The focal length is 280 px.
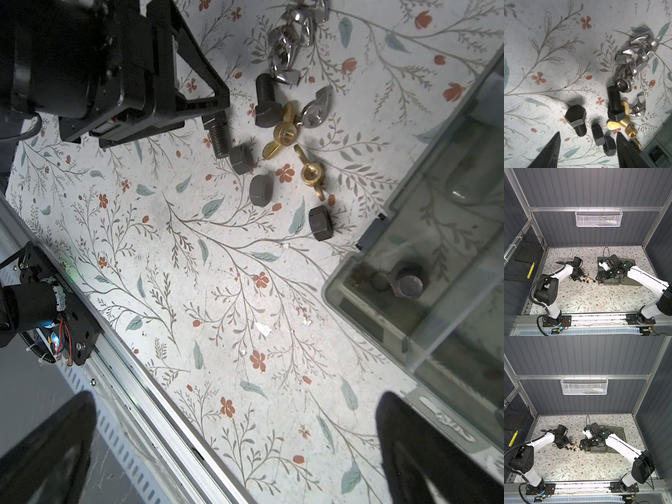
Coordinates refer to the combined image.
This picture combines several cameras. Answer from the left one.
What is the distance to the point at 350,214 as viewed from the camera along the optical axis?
0.238 m

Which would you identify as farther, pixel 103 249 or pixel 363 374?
pixel 103 249

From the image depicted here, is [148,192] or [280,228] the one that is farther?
[148,192]

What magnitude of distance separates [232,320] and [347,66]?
23.6 centimetres

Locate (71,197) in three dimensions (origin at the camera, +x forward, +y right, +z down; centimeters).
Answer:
(39.9, -26.5, -7.4)

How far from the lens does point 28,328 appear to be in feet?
1.221

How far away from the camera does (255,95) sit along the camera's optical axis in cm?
26.9

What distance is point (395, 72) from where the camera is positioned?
0.219m

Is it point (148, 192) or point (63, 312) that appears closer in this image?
point (148, 192)

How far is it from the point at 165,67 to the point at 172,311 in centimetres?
23.8

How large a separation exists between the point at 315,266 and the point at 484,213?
12.1cm

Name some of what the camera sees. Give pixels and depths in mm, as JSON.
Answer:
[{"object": "black bolt", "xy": [405, 280], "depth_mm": 184}]

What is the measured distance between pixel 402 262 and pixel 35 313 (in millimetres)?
441

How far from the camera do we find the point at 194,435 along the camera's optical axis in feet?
1.041

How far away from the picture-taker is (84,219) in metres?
0.389

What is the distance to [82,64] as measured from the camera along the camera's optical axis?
148 millimetres

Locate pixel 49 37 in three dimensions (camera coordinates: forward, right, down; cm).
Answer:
(13.5, -10.1, -10.1)

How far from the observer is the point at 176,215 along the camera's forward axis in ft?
1.040
